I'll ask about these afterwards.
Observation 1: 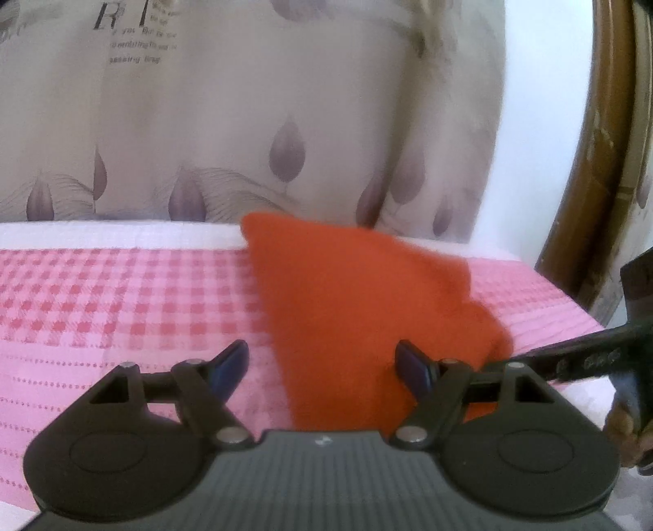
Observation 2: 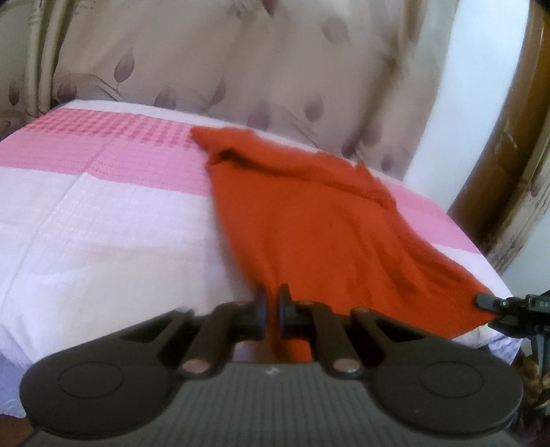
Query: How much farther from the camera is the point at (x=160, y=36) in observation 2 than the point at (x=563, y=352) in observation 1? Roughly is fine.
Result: 267 mm
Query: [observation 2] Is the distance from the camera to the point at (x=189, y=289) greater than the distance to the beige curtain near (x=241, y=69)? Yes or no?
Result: No
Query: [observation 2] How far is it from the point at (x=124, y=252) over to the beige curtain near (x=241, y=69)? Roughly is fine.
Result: 524 mm
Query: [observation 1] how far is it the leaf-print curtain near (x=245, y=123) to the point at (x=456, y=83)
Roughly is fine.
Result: 328 mm
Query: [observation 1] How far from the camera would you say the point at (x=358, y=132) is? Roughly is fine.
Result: 409 mm
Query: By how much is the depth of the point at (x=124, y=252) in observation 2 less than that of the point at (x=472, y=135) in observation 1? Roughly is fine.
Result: 258 mm
